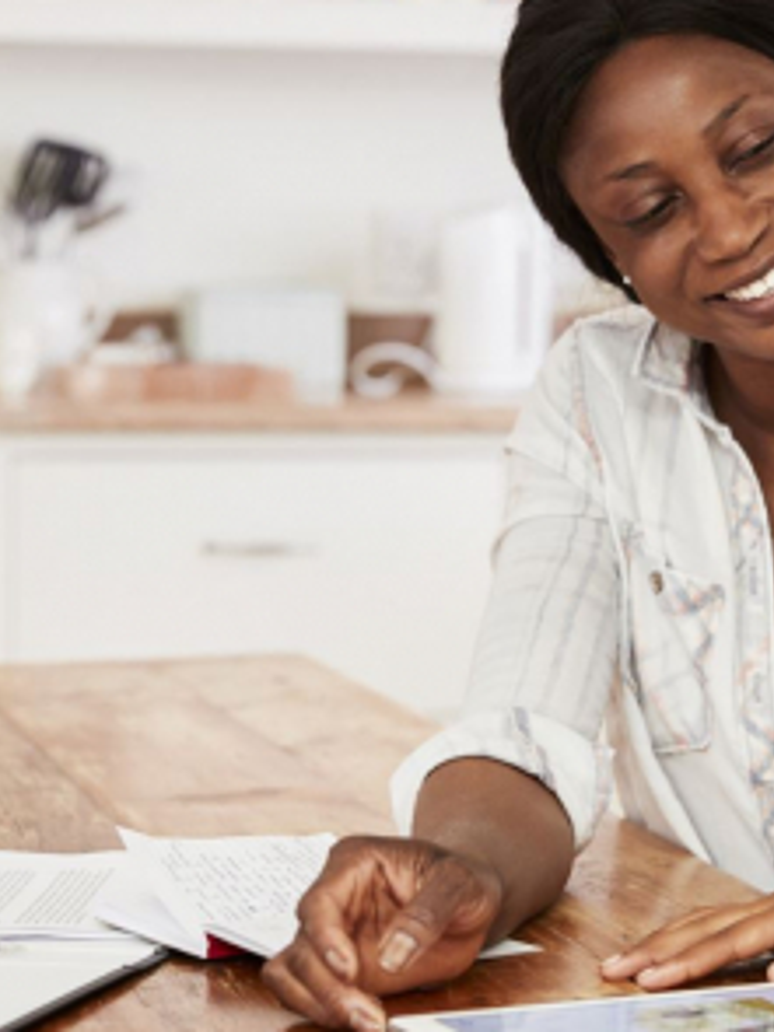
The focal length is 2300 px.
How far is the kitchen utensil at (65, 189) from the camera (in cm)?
378.9
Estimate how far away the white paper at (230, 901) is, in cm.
131.2
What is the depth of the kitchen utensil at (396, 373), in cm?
400.4
